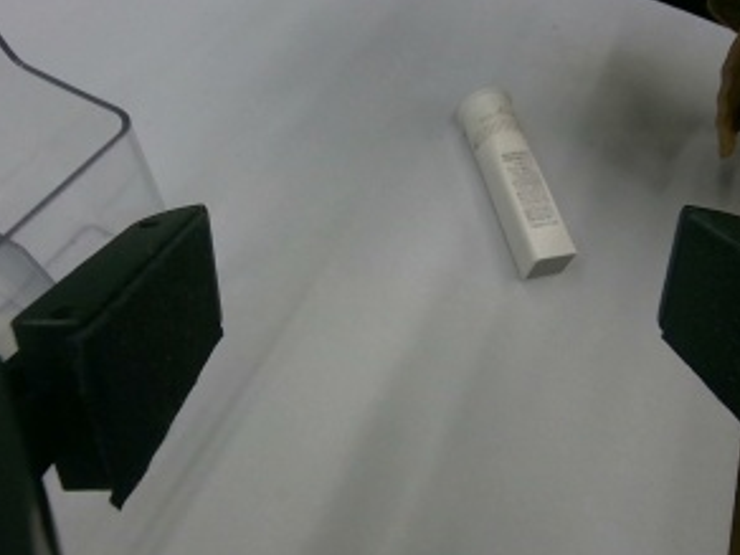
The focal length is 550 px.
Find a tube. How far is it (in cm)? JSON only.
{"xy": [518, 183], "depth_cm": 22.8}
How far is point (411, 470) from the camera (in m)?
0.185
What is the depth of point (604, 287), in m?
0.230
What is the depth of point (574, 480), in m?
0.188
